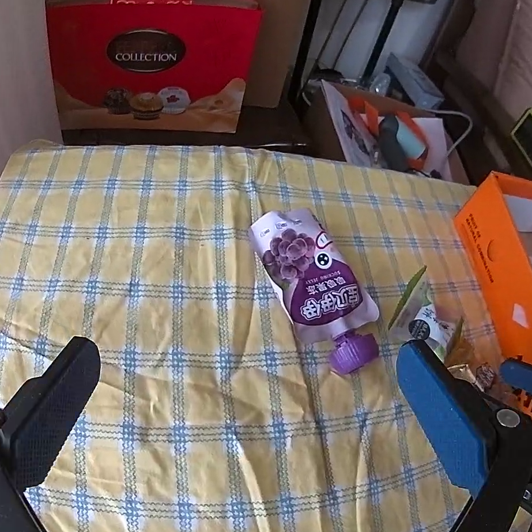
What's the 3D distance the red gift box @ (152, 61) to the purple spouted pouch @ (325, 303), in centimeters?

43.6 centimeters

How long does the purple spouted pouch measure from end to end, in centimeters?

11.8 centimeters

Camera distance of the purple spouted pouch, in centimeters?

22.0 centimeters

